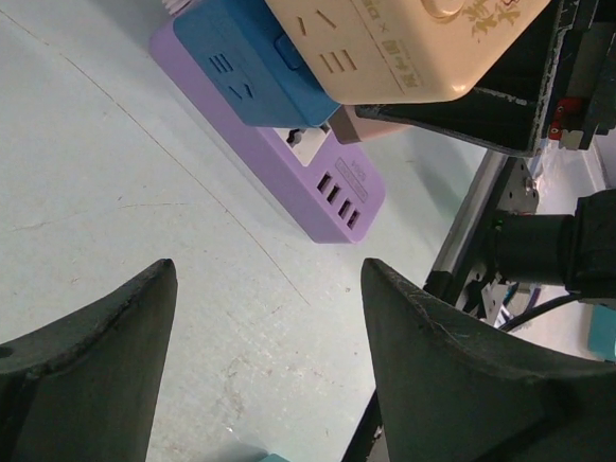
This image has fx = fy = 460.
If the blue adapter near (227, 28) stays put and the purple power strip is nudged sideways toward it, is the purple power strip nudged right or left?
Left.
Suppose a laser rangefinder on the camera measures both. Which reflection returns later, the blue adapter near (227, 28) or the purple power strip?
The purple power strip.
Would the left-right distance between the purple power strip and the blue adapter near (227, 28) start shrinking if the purple power strip rolled toward the left of the picture?
Yes.
Working up from the photo's lower edge, would the beige cube adapter near (402, 25) be met sooner than the purple power strip?
No.
